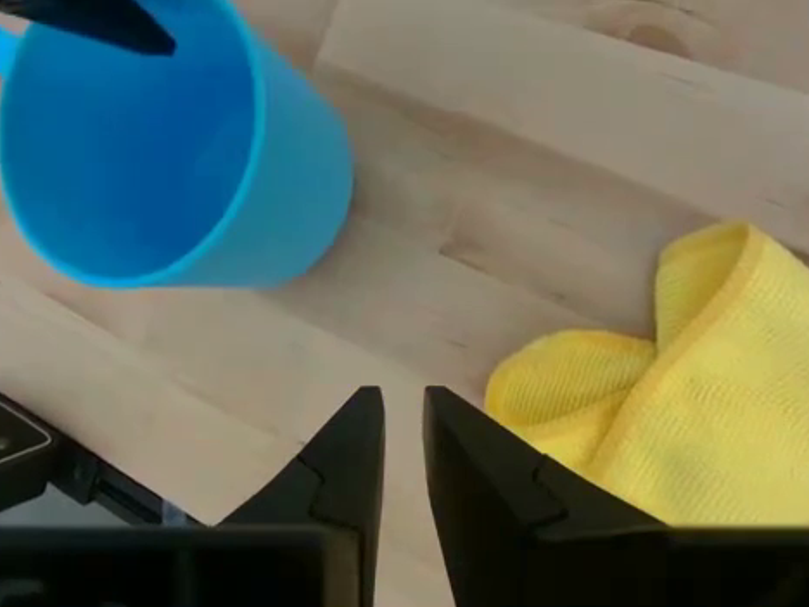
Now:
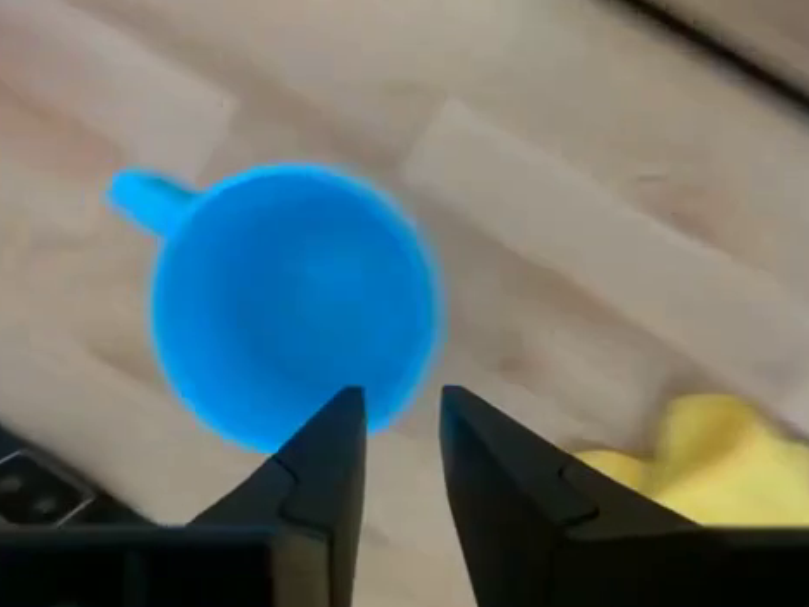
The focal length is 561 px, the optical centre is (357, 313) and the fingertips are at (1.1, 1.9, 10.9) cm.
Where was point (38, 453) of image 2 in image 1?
[11, 405]
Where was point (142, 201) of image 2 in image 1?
[0, 63]
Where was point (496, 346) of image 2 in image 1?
[440, 224]
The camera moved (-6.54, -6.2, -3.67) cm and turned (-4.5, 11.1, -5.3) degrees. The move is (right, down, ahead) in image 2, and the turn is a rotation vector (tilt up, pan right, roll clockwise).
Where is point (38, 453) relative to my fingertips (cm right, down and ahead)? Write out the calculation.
Same point in image 1: (11, 405)
Lens distortion: small
Without the rotation = (11, 405) rotated by (4.5, -11.1, 5.3) degrees = (-164, 329)
Disparity in x = -164 − 38 = -202 px
Pixels from centre = -164 − 357 = -521 px
Depth = (focal length × move right − pixels from centre × move ahead) / disparity = (561 × (-6.54) − (-521) × (-3.67)) / (-202) = (-3668.94 − 1912.07) / (-202) = -5581.01 / (-202) = 27.6 cm
Right of the camera ≈ -15.8 cm
Down from the camera ≈ 7.0 cm
Offset = (right, down, depth) − fingertips = (-15.8, 7.0, 27.6) − (1.1, 1.9, 10.9) = (-16.9, 5.1, 16.7) cm
Would the fingertips close on that exact spot? no
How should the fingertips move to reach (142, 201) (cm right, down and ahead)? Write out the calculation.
Same point in image 1: (0, 63)
Lens distortion: small
Without the rotation = (0, 63) rotated by (4.5, -11.1, 5.3) degrees = (-165, -84)
Disparity in x = -165 − 142 = -307 px
Pixels from centre = -165 − 357 = -522 px
Depth = (focal length × move right − pixels from centre × move ahead) / disparity = (561 × (-6.54) − (-522) × (-3.67)) / (-307) = (-3668.94 − 1915.74) / (-307) = -5584.68 / (-307) = 18.2 cm
Right of the camera = (x − centre x) × depth / focal length = (142 − 357) × 18.2 / 561 = -7.0 cm
Down from the camera = (y − centre y) × depth / focal length = (201 − 313) × 18.2 / 561 = -3.6 cm
Offset = (right, down, depth) − fingertips = (-7.0, -3.6, 18.2) − (1.1, 1.9, 10.9) = (-8.1, -5.5, 7.3) cm
Would the fingertips close on that exact spot? no
